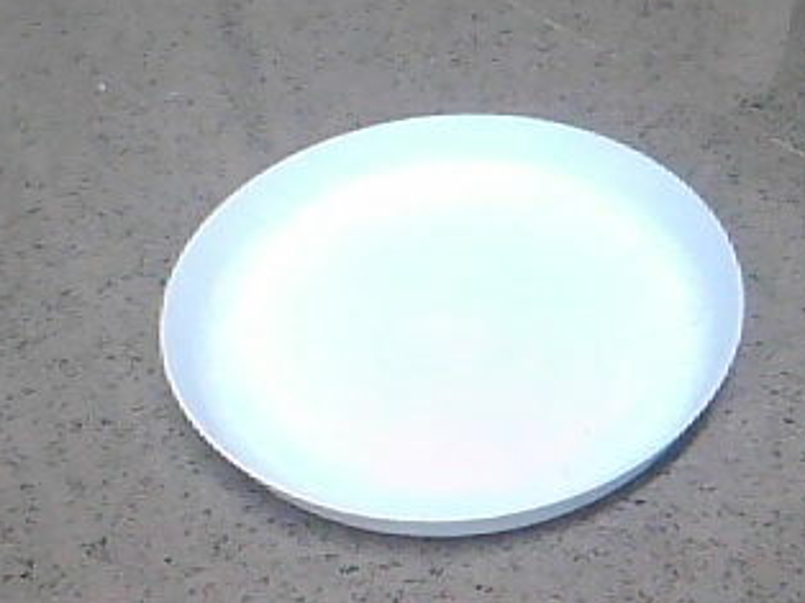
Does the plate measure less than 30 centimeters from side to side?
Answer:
yes
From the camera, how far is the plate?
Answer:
41 centimeters
